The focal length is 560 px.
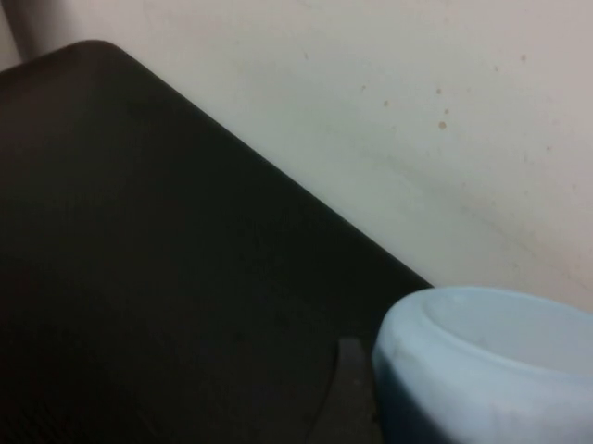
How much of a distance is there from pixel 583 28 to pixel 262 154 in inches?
9.94

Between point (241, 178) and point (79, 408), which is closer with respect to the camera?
point (79, 408)

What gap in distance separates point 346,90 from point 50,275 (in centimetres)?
22.4

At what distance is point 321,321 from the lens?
1.172ft

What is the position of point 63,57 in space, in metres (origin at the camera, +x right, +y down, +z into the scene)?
(-0.207, -0.157, 0.517)

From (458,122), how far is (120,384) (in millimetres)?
235

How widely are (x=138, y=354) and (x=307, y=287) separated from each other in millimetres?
114

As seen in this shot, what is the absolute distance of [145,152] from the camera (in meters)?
0.452

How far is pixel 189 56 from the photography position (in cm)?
43.3

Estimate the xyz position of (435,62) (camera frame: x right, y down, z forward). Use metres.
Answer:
(0.073, -0.083, 0.281)

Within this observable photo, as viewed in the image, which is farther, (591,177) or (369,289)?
(369,289)

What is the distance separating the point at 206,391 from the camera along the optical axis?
0.321 m

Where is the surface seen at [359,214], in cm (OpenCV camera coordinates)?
(5.0, -1.1, 39.4)

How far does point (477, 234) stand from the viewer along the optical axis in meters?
0.328

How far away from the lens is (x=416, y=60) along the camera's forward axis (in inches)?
11.31

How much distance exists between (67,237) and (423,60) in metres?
0.263

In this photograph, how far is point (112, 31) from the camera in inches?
19.73

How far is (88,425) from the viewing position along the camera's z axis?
305 mm

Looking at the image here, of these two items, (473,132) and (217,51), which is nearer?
(473,132)

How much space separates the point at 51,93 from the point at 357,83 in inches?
11.78

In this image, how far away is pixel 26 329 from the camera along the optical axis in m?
0.340
